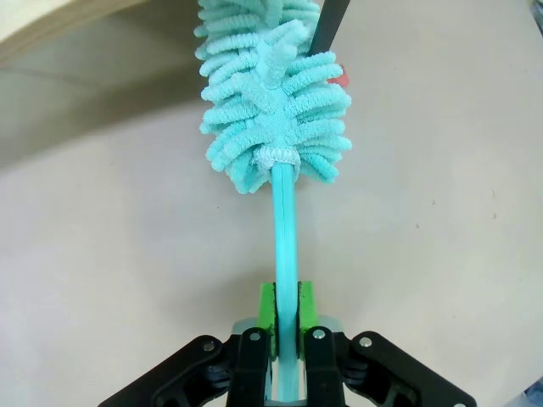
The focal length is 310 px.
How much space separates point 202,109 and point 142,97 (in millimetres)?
56

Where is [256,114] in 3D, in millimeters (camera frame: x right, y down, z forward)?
(-3, -43, 132)

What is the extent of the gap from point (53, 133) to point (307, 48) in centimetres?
24.4

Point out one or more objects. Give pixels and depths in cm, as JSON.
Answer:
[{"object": "teal duster", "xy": [270, 111], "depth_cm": 13.0}]

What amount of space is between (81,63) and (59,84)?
0.099ft

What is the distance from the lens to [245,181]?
14.2cm

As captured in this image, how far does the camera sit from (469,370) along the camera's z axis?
0.690ft

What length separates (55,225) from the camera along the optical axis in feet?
0.78

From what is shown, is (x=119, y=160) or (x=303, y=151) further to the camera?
(x=119, y=160)

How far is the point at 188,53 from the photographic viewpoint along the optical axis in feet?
0.74

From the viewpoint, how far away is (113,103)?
235 mm

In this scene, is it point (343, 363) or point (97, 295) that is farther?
point (97, 295)

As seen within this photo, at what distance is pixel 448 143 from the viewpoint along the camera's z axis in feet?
0.70

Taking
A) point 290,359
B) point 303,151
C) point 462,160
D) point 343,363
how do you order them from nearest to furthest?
point 343,363
point 290,359
point 303,151
point 462,160

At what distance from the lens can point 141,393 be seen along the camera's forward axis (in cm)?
7.3

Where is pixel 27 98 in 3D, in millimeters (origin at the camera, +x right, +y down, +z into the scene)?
(-247, -119, 243)

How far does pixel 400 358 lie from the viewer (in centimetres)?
8.4

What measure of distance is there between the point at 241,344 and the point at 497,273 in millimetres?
239
